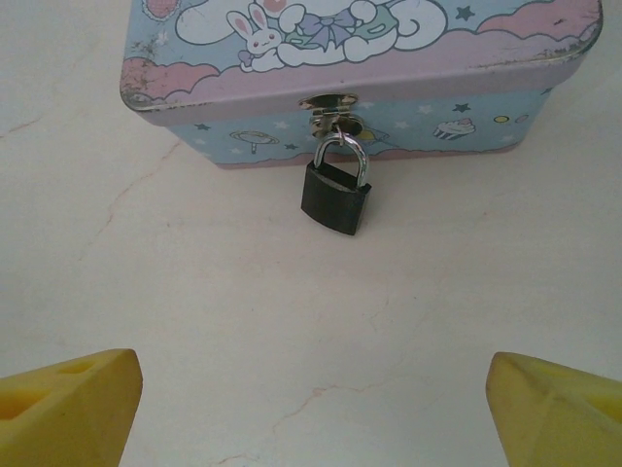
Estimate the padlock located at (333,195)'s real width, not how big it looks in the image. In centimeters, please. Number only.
3

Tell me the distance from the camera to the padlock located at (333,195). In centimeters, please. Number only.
18

